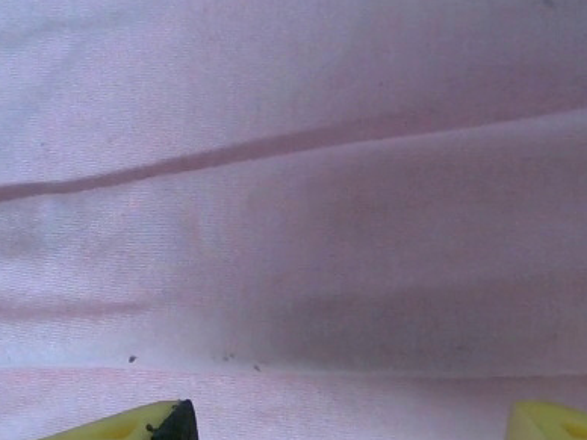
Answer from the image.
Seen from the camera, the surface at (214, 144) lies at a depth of 13.2 centimetres.
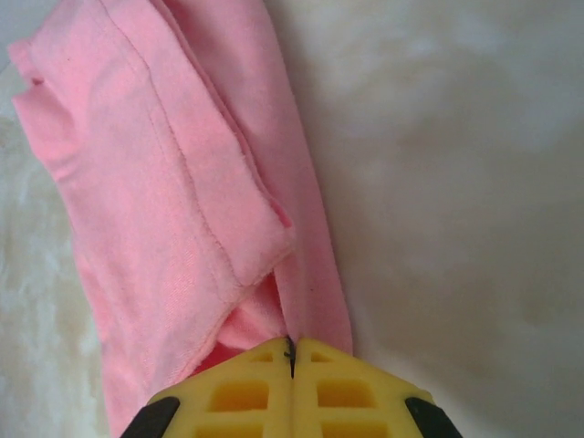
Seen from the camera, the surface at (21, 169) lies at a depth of 26.2 centimetres.
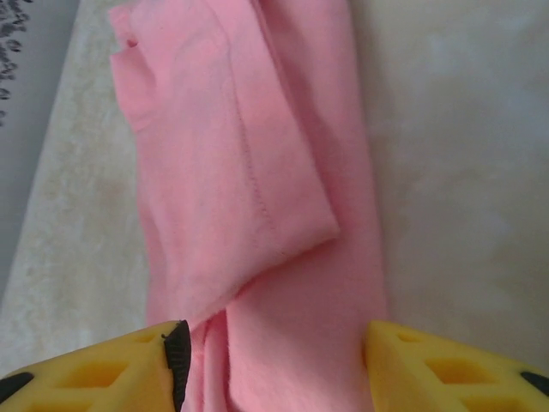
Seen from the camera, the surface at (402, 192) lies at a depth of 10.6 centimetres.
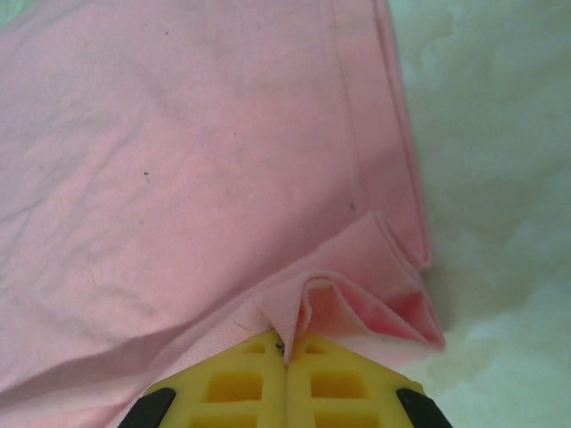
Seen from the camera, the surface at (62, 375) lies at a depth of 19.4 centimetres.
